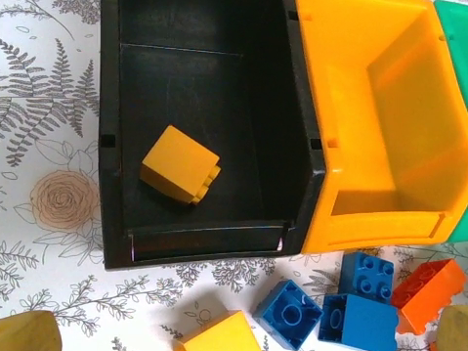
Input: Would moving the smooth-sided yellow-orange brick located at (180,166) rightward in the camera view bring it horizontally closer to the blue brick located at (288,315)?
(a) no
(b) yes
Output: b
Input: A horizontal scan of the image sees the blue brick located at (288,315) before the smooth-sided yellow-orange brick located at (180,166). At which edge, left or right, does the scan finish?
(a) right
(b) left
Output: b
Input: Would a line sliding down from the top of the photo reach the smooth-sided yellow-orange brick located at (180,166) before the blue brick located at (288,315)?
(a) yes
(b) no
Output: a
